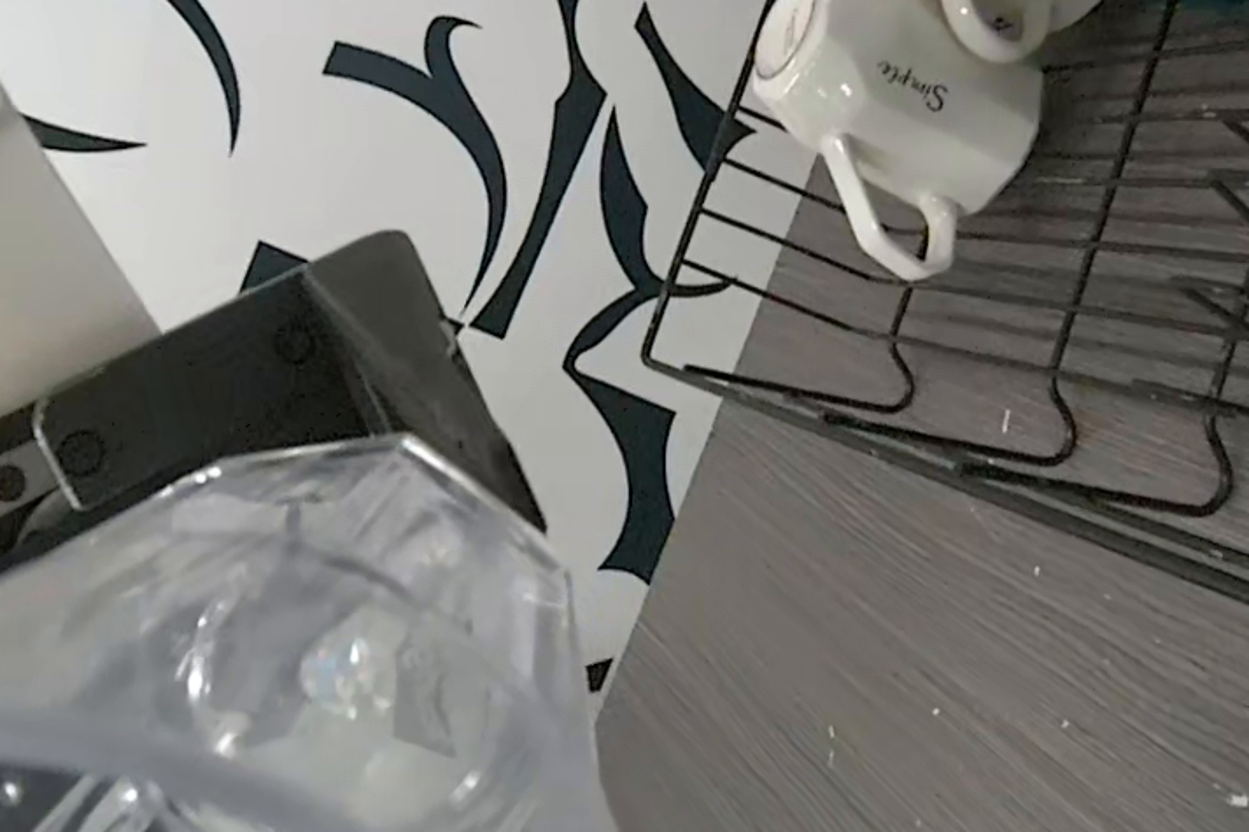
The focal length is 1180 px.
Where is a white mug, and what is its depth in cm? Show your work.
Position in the image: (920, 121)
Opposite edges: (759, 33), (995, 192)
Apparent size = sqrt((995 - 759)^2 + (192 - 33)^2) = 285 px
Physical size ≈ 12.0 cm
Distance from the camera = focal length * physical size / apparent size = 1180 * 12.0 / 285 = 49.7 cm
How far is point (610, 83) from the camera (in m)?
0.726
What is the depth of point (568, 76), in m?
0.717
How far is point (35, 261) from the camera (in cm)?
20.3
